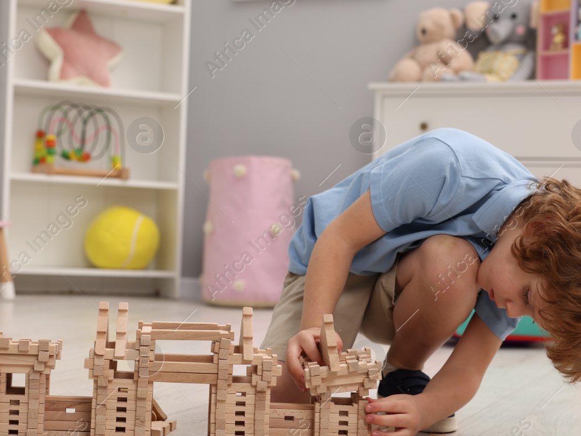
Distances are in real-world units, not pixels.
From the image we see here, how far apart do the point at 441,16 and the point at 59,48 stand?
51.1 inches

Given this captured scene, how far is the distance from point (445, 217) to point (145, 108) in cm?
215

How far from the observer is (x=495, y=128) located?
7.35 ft

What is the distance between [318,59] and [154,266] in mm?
975

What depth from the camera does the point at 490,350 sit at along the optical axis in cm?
99

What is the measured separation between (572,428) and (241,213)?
1.65 metres

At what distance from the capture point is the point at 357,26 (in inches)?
111

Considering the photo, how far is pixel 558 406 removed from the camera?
1.18 meters

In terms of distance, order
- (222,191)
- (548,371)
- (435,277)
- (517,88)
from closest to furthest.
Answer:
(435,277)
(548,371)
(517,88)
(222,191)

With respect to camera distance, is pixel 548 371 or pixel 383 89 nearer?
pixel 548 371

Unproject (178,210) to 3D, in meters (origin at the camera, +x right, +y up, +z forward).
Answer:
(-0.40, 0.03, 2.76)

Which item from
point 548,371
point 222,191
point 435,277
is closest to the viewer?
point 435,277

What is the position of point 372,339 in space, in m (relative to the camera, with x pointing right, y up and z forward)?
(0.12, -0.18, 1.16)

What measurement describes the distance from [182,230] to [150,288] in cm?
25

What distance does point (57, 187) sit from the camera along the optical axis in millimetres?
2826

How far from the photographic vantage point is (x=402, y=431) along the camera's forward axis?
0.85 m

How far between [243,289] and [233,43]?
3.23 ft

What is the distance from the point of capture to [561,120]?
2184 millimetres

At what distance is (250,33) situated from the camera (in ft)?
9.62

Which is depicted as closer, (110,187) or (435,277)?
(435,277)

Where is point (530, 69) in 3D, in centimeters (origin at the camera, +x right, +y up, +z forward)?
(75, 46, 250)

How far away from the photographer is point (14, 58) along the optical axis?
2.67 meters

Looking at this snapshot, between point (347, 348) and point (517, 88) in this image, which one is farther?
point (517, 88)
